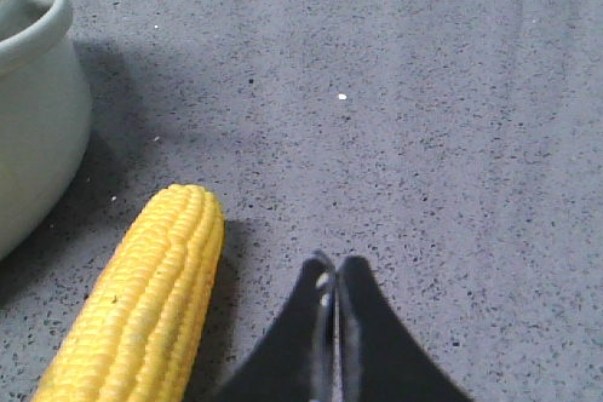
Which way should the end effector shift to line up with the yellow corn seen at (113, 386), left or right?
Left, as far as I can tell.

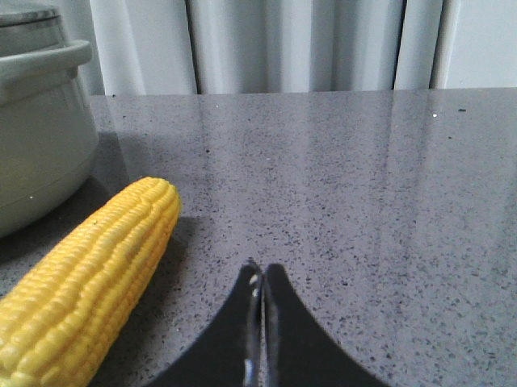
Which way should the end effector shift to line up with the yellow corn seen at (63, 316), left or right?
Left, as far as I can tell.

